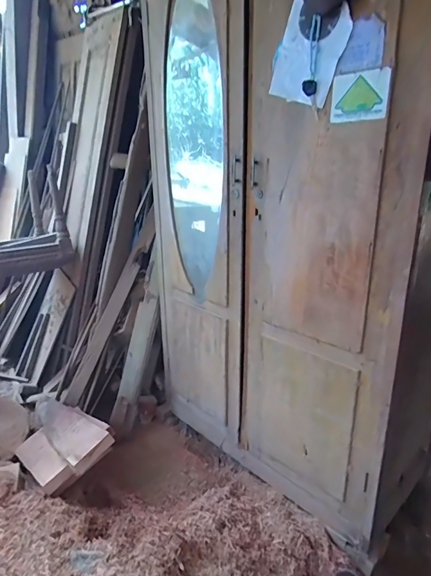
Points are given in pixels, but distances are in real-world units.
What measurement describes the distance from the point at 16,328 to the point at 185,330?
148.8 cm

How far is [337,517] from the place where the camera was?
1.143 m

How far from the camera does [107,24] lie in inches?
83.69

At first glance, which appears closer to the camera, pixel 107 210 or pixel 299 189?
pixel 299 189

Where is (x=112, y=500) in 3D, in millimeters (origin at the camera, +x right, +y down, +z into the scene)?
(-364, 748, 1331)

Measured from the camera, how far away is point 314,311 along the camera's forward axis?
101.4 cm

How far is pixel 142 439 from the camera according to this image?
5.391 feet

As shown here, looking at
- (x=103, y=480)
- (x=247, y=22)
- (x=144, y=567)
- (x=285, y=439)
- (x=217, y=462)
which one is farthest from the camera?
(x=217, y=462)

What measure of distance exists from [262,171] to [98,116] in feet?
4.810

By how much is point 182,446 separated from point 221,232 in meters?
0.969

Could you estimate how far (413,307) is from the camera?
112.3 cm

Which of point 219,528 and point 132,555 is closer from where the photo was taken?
point 132,555

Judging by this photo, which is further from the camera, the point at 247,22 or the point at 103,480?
the point at 103,480

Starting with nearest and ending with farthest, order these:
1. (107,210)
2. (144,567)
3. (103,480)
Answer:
1. (144,567)
2. (103,480)
3. (107,210)

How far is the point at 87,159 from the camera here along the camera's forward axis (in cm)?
215.8

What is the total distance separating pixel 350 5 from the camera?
0.830 metres

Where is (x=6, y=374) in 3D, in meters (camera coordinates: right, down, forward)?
(-1.258, 0.516, 2.267)

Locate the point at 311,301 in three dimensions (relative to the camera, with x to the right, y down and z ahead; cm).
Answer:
(25.9, 3.7, 101.8)

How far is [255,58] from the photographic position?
1.071m

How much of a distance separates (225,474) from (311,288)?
87.4cm

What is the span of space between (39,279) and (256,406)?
173.3 cm

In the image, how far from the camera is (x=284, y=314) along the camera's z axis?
1.100m

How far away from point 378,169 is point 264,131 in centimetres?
37.9
